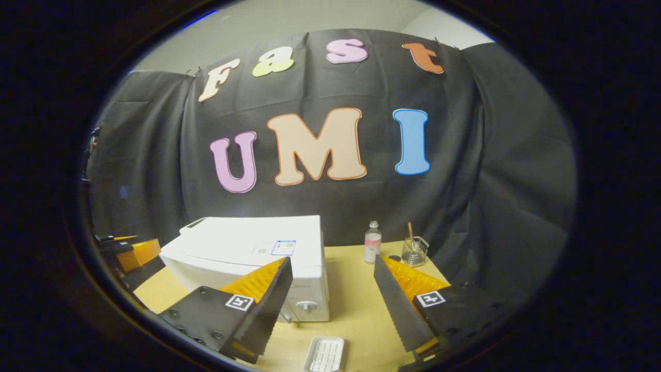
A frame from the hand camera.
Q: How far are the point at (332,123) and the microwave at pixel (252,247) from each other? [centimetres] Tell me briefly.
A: 51.4cm
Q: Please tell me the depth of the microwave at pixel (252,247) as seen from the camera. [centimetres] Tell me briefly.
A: Estimated at 30.8cm.
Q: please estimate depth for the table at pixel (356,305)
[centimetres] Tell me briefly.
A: Roughly 36.0cm from the viewpoint.
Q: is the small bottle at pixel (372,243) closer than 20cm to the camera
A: no
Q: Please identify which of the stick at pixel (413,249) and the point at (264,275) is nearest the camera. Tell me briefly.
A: The point at (264,275), it seems.
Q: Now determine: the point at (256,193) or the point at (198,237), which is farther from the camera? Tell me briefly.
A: The point at (256,193).
